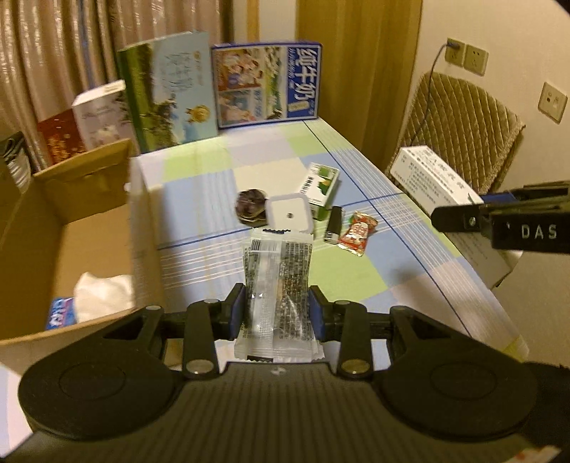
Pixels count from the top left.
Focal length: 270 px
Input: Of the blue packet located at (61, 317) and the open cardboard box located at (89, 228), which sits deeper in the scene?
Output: the open cardboard box
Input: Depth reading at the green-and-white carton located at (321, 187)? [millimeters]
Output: 441 mm
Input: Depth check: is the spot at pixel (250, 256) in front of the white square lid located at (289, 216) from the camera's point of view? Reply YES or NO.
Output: YES
